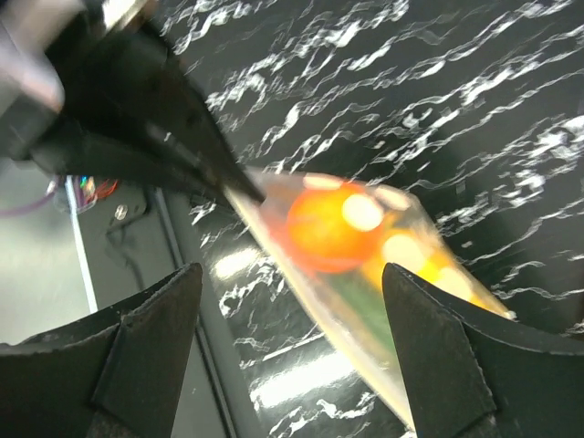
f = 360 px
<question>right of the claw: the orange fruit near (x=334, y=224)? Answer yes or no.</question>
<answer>Yes</answer>
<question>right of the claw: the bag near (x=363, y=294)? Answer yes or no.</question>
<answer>Yes</answer>
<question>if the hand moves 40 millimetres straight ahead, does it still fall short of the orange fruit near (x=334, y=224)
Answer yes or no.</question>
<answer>Yes</answer>
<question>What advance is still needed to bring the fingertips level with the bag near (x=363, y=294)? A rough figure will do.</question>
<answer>Close to 1 inch.</answer>
